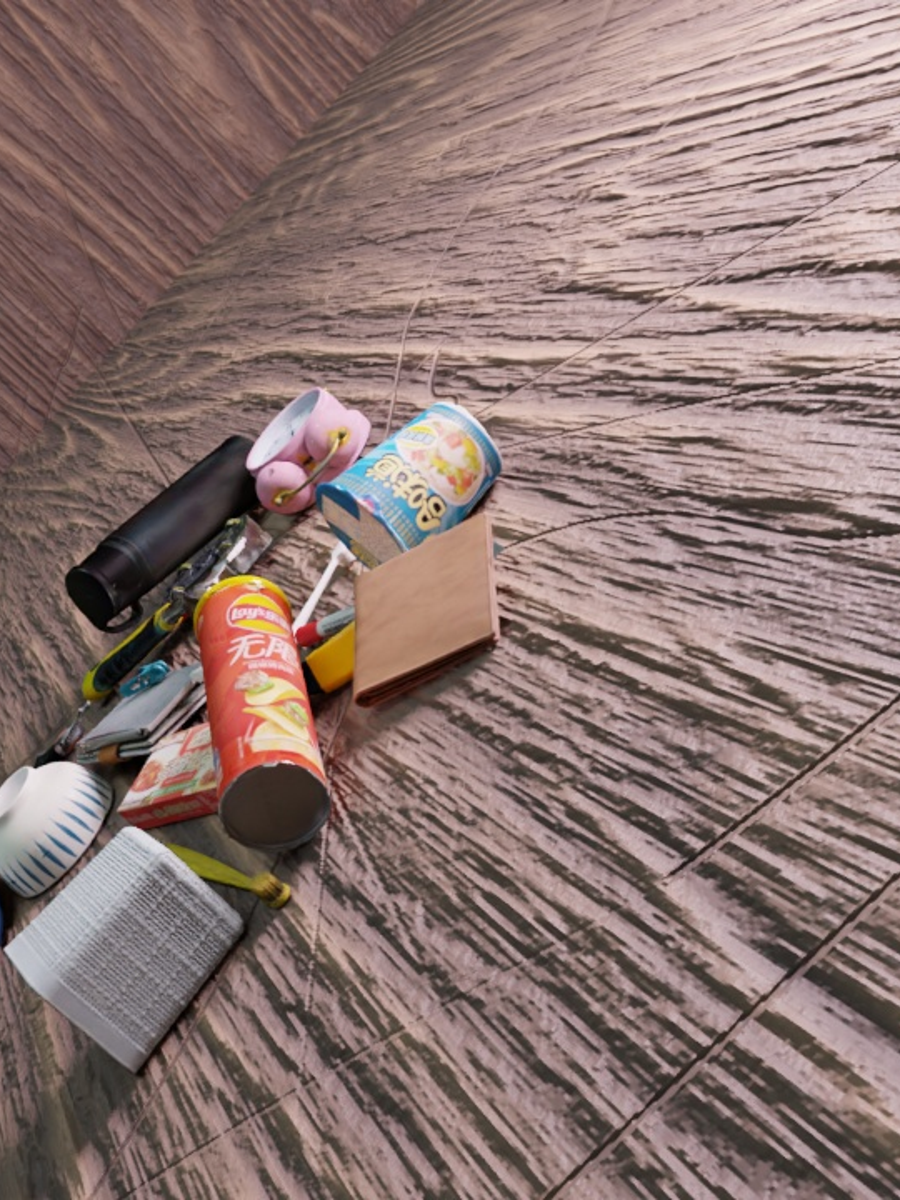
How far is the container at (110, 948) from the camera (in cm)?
92.7
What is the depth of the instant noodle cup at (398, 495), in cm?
108.7
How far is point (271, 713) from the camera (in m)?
0.970
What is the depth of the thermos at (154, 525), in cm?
145.1
